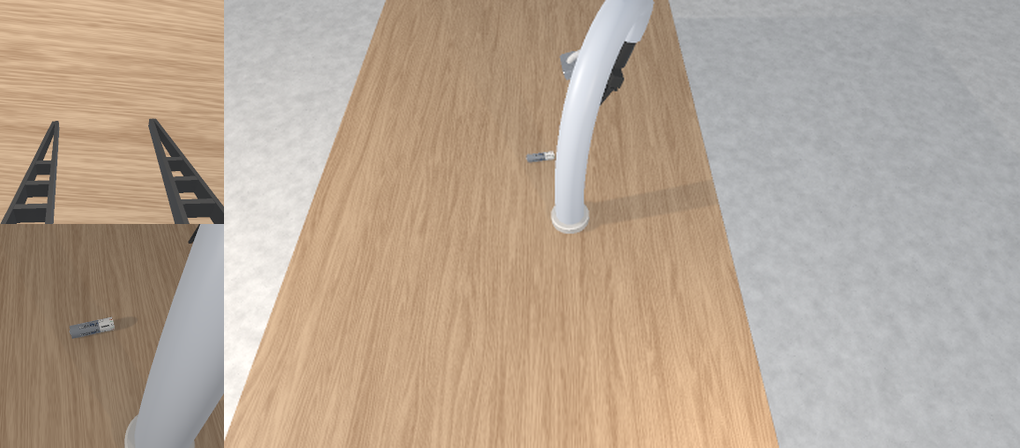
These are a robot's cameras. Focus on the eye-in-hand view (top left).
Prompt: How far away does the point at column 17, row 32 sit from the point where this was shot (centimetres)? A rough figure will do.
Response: 23 centimetres

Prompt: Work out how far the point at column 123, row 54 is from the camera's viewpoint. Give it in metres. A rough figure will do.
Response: 0.26 metres

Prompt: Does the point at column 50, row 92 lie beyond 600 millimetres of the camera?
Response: no

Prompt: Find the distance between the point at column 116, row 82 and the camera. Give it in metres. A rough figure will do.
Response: 0.26 metres

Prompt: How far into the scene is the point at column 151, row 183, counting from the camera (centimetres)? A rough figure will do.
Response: 31 centimetres

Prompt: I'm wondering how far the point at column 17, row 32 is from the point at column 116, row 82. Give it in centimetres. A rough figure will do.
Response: 10 centimetres

